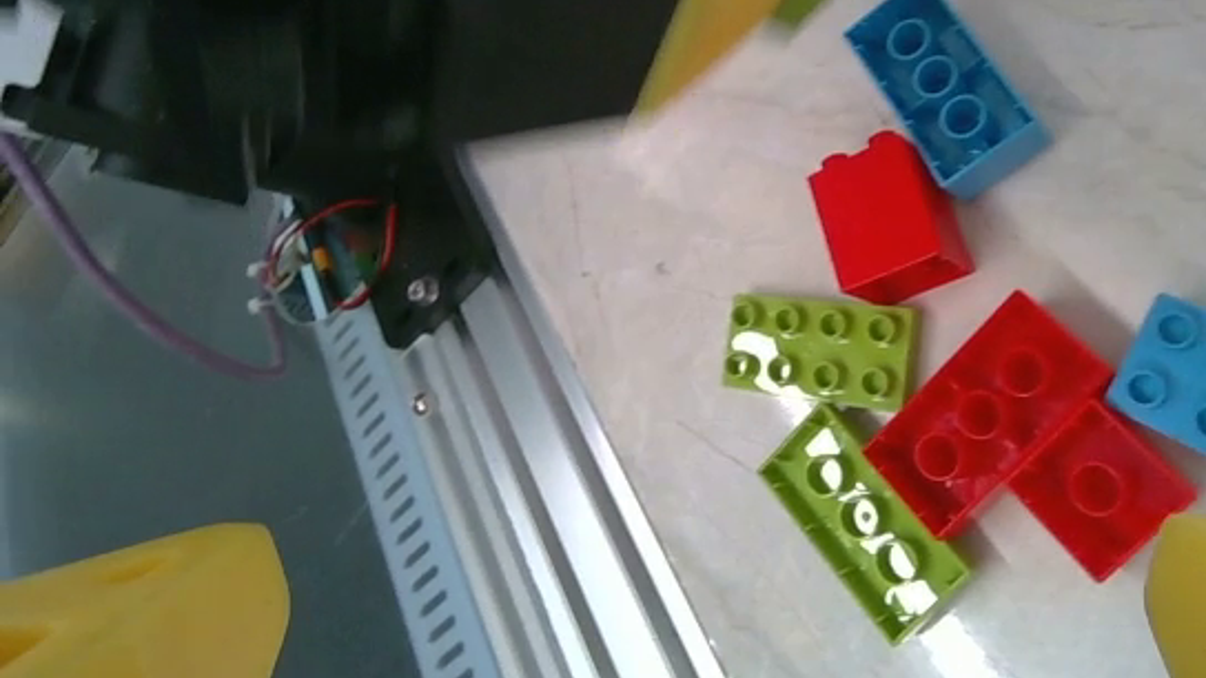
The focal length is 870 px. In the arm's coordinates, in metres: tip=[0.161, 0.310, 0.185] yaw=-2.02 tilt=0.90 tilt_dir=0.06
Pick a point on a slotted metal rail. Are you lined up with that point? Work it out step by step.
Slotted metal rail: pixel (579, 570)
Spot straight below the gripper: (1029, 525)
Offset right in the picture ≈ -0.167 m
Offset up in the picture ≈ -0.017 m
Picture right, in the arm's axes = (cos(yaw), sin(yaw)) = (cos(-2.02), sin(-2.02)) = (-0.434, -0.901)
Picture up, in the arm's axes = (-sin(yaw), cos(yaw)) = (0.901, -0.434)
Move = offset right × picture right + offset up × picture up = -0.167 × (-0.434, -0.901) + (-0.017) × (0.901, -0.434) = (0.057, 0.158) m
Goal = tip + move = (0.161, 0.310) + (0.057, 0.158) = (0.218, 0.468) m
Length of the move = √(0.057² + 0.158²) = 0.168 m
Lined up (within 0.02 m)? 0.168 ≥ 0.02, so no
